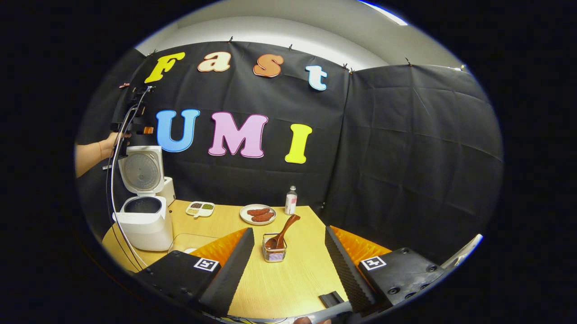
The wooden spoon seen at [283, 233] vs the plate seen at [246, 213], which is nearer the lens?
The wooden spoon
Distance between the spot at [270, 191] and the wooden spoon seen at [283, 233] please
53.7 cm
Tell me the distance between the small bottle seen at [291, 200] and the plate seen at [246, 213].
26.2 cm
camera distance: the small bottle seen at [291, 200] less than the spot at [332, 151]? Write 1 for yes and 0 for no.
1
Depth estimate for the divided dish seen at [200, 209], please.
65.9 cm
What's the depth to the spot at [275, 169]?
95.0 cm
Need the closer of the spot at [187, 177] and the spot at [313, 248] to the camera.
The spot at [313, 248]
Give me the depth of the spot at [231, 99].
76.0 cm
